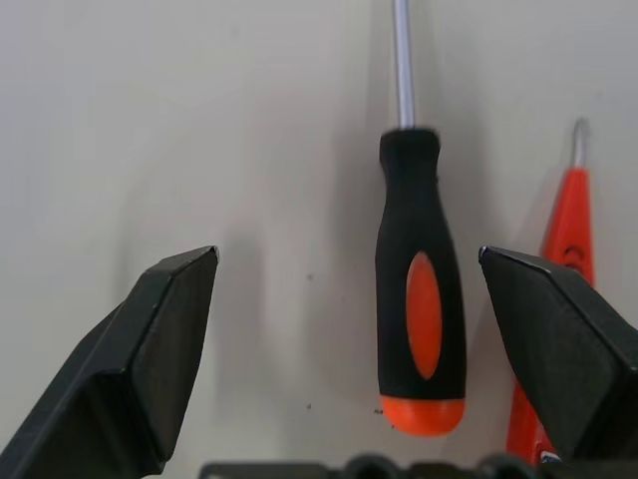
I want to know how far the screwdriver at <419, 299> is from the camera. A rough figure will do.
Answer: 0.10 m, roughly.
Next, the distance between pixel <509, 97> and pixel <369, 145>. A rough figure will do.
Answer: Straight line: 0.05 m.
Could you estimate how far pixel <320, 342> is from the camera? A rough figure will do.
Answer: About 0.12 m.
